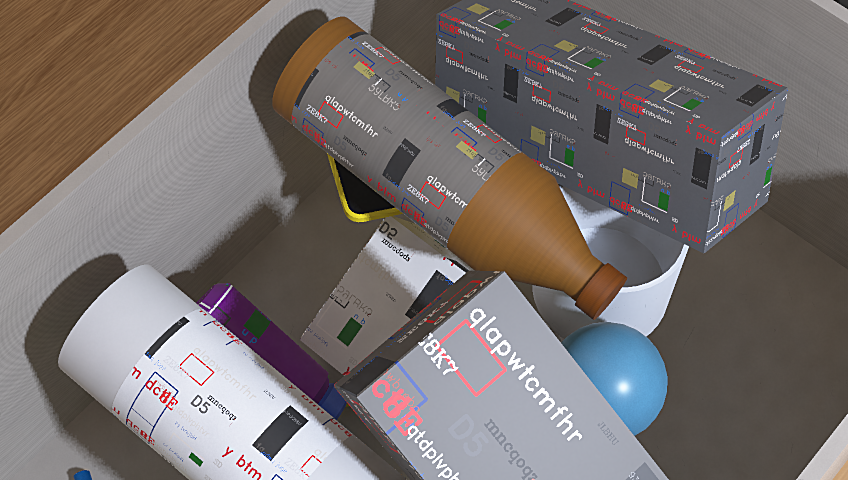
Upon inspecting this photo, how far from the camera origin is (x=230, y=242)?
1019mm

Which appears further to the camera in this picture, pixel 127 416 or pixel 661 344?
pixel 661 344

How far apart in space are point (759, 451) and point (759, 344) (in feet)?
0.249

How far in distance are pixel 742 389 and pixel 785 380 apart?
3.0 centimetres

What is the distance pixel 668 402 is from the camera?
1003 millimetres

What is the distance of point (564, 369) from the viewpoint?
775mm

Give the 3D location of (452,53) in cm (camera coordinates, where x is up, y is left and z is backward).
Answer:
(10.9, -1.7, -90.5)

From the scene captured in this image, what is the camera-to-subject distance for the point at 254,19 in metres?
0.879

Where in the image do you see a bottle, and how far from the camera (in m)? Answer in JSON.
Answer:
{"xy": [439, 164], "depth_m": 0.843}

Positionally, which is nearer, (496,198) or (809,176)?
(496,198)

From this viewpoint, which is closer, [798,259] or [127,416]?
[127,416]

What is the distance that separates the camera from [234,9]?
2.070m

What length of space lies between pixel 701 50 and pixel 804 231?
15.5 centimetres

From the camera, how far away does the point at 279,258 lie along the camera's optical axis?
1051mm

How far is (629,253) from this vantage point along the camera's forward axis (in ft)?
3.200

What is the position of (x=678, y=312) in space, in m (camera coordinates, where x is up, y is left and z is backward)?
(-0.049, -0.170, -1.035)

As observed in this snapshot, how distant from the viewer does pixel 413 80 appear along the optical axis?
0.867 metres

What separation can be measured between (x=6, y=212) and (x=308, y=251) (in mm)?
963
